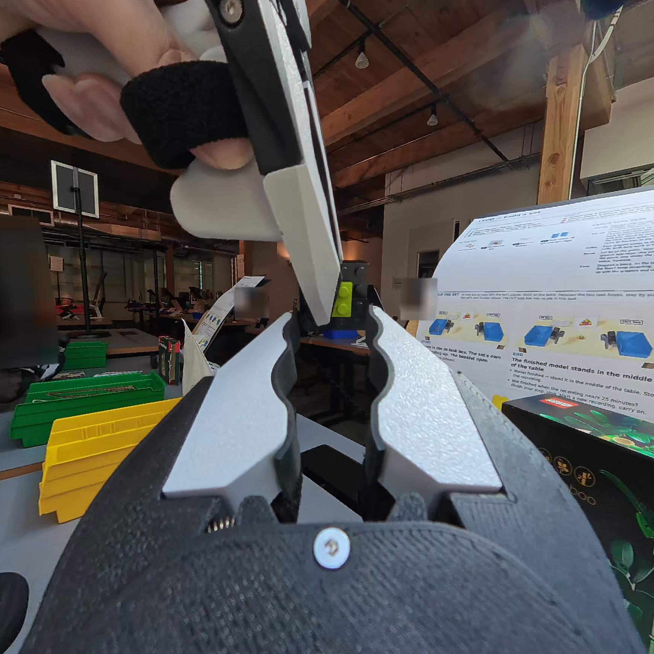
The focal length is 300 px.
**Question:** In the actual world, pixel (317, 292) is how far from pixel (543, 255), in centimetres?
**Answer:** 39.3 centimetres

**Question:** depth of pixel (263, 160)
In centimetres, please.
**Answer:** 9.8 centimetres

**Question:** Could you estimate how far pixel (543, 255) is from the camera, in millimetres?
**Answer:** 385 millimetres

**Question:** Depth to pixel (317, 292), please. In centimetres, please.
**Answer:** 12.5 centimetres

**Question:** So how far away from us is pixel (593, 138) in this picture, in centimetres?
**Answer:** 302.6 centimetres

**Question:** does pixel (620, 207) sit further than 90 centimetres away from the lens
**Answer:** No

